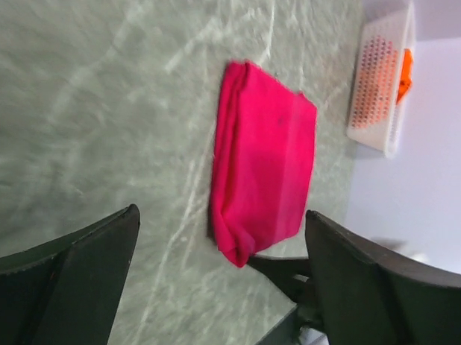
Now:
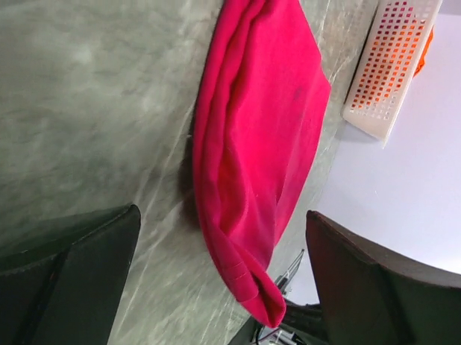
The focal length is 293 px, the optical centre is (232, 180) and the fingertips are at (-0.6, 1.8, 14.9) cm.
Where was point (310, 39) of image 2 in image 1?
[281, 87]
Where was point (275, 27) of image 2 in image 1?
[252, 91]
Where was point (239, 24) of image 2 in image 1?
[231, 95]
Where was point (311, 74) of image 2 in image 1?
[289, 105]
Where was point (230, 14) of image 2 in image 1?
[225, 90]
